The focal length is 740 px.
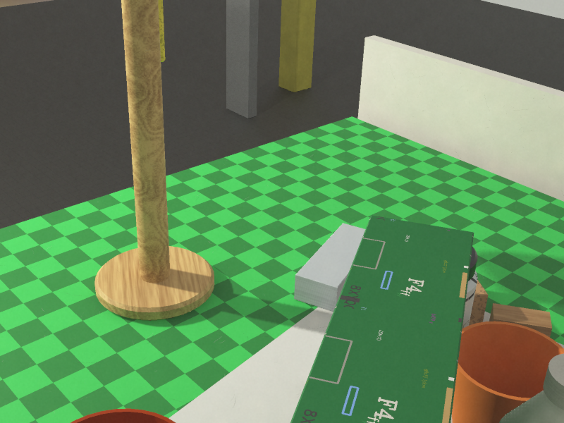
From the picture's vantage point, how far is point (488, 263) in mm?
753

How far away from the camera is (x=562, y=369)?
35.8cm

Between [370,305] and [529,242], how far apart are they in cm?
48.8

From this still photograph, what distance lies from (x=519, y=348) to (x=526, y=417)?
0.174 m

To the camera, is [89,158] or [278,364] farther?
[89,158]

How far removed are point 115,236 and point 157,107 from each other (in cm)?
21.8

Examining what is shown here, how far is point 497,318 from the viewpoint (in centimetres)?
63.6

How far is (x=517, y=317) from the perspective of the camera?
0.638 meters

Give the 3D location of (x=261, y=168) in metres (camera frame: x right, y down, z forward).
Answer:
(-0.025, -0.054, 0.932)

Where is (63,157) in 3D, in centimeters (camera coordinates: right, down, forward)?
(-81.8, -20.2, 276.9)

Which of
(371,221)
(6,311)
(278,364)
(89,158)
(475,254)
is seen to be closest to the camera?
(371,221)

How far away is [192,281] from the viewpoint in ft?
2.232

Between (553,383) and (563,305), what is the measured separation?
0.364 metres

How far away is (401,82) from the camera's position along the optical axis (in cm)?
104.9

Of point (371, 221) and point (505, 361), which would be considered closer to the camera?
point (371, 221)

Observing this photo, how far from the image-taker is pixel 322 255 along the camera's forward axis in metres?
0.701

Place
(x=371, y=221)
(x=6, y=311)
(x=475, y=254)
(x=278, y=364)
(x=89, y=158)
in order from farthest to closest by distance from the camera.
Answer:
(x=89, y=158) > (x=6, y=311) > (x=278, y=364) > (x=475, y=254) > (x=371, y=221)

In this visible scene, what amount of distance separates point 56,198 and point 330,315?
1.991 meters

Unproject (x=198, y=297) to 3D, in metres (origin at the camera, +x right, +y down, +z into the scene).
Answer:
(-0.075, 0.077, 0.662)

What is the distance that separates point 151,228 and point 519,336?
0.318 meters

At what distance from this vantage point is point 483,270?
74.1cm

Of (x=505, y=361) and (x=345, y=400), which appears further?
(x=505, y=361)

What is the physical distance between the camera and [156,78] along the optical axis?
0.589 meters
